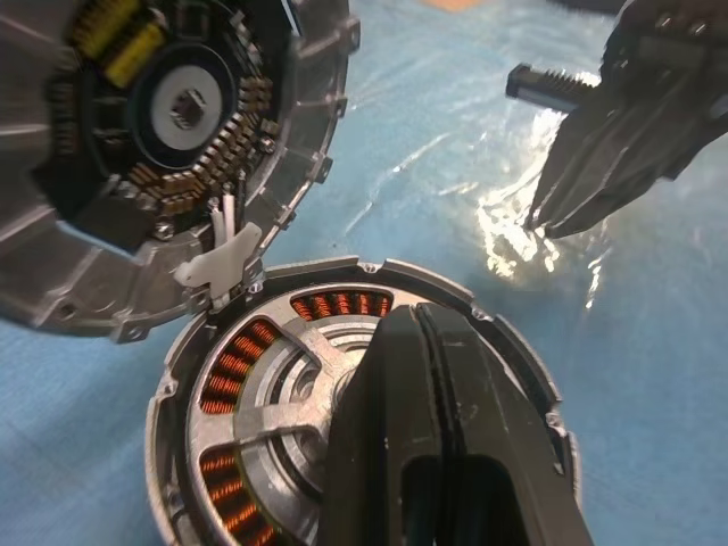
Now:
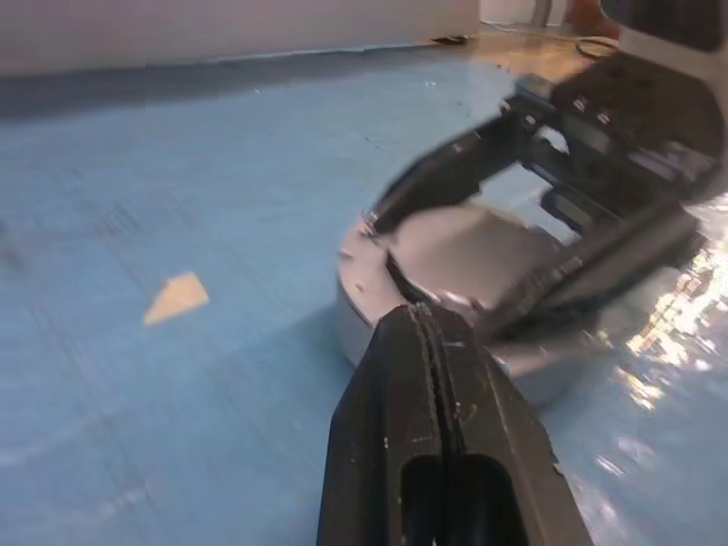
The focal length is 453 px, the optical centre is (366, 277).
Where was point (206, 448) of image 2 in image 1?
out of view
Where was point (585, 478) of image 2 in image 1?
out of view
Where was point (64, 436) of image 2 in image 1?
out of view
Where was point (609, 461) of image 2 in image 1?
out of view
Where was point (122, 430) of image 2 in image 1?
out of view
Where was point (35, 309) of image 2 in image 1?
out of view
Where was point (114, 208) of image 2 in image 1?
out of view
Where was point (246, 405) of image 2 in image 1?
out of view
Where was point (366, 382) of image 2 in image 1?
on the gripper
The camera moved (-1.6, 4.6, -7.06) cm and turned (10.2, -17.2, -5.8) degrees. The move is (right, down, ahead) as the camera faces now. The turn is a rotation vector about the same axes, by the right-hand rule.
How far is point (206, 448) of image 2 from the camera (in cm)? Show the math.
Same point in image 1: out of view, so can't triangulate
Estimated depth ≈ 13.9 cm
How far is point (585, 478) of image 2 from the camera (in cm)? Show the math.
Same point in image 1: out of view, so can't triangulate
Estimated depth ≈ 14.3 cm
